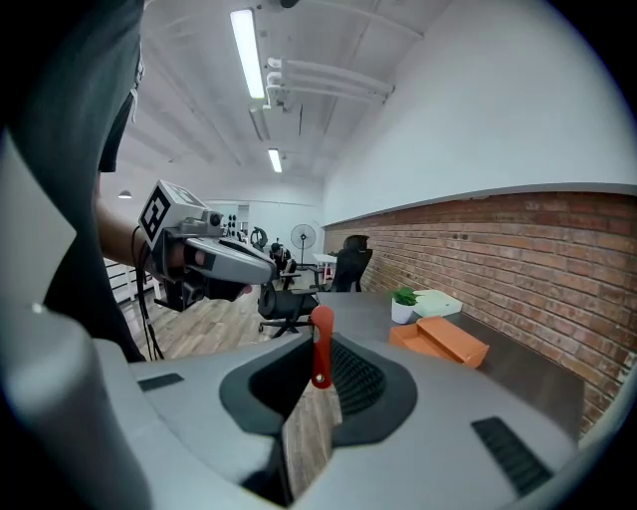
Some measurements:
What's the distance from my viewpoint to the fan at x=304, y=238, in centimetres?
497.2 centimetres
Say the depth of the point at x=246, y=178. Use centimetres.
438.7 centimetres
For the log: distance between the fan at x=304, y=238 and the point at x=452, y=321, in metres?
4.643 metres
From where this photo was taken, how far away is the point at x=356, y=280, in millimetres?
1758 millimetres
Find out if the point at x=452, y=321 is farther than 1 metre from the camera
Nope
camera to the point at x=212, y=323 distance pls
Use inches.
63.7 inches
